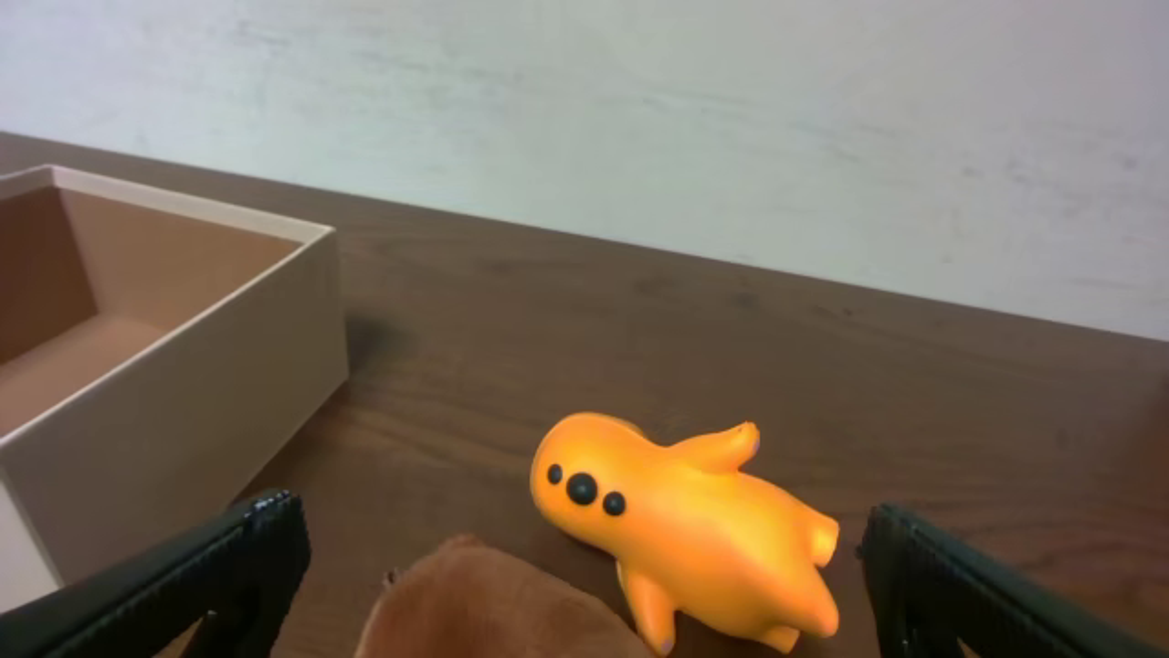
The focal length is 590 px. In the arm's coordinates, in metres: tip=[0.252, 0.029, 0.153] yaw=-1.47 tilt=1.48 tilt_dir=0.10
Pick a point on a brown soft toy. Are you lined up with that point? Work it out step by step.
Brown soft toy: pixel (477, 605)
Spot straight below the gripper: below the picture
Gap right in the picture ≈ -0.025 m
Gap up in the picture ≈ 0.057 m
Picture right, in the arm's axes = (cos(yaw), sin(yaw)) = (cos(-1.47), sin(-1.47)) = (0.101, -0.995)
Picture up, in the arm's axes = (-sin(yaw), cos(yaw)) = (0.995, 0.101)
Move = gap right · picture right + gap up · picture up = -0.025 · (0.101, -0.995) + 0.057 · (0.995, 0.101) = (0.054, 0.031) m
Target = tip + move = (0.252, 0.029) + (0.054, 0.031) = (0.306, 0.060) m
Length of the move = √(0.054² + 0.031²) = 0.062 m
Lined up (within 0.02 m)? 0.062 ≥ 0.02, so no
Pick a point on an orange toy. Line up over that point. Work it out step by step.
Orange toy: pixel (720, 545)
Spot straight below the gripper: below the picture
Gap right in the picture ≈ 0.065 m
Gap up in the picture ≈ 0.096 m
Picture right, in the arm's axes = (cos(yaw), sin(yaw)) = (cos(-1.47), sin(-1.47)) = (0.101, -0.995)
Picture up, in the arm's axes = (-sin(yaw), cos(yaw)) = (0.995, 0.101)
Move = gap right · picture right + gap up · picture up = 0.065 · (0.101, -0.995) + 0.096 · (0.995, 0.101) = (0.102, -0.055) m
Target = tip + move = (0.252, 0.029) + (0.102, -0.055) = (0.354, -0.026) m
Length of the move = √(0.102² + (-0.055)²) = 0.116 m
Lined up to begin with (within 0.02 m)? 0.116 ≥ 0.02, so no
